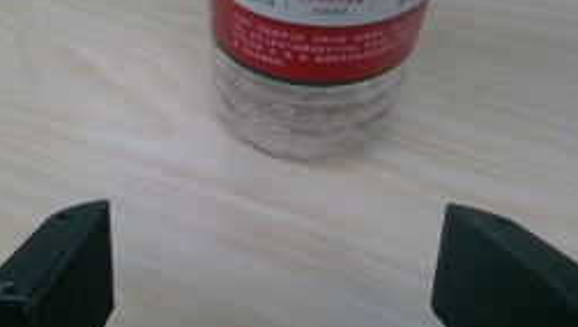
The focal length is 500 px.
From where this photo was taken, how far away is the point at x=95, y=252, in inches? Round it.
Approx. 3 in
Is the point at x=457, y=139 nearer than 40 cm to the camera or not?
Yes
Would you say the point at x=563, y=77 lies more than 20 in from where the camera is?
No
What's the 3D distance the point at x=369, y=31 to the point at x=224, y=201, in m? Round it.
Approx. 0.07 m
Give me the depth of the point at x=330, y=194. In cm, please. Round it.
Approx. 16 cm
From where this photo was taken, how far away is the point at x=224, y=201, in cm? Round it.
Approx. 15 cm
